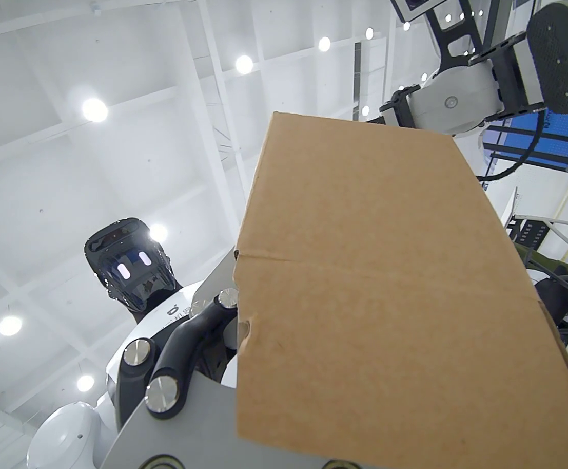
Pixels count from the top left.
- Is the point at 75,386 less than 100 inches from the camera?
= No.
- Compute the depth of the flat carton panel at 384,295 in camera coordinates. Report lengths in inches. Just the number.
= 2.2
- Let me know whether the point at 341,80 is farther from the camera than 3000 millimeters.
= Yes.
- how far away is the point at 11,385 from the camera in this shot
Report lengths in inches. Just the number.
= 114.4
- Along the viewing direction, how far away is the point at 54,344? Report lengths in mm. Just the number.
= 3055
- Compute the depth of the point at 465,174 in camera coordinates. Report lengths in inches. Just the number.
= 3.3
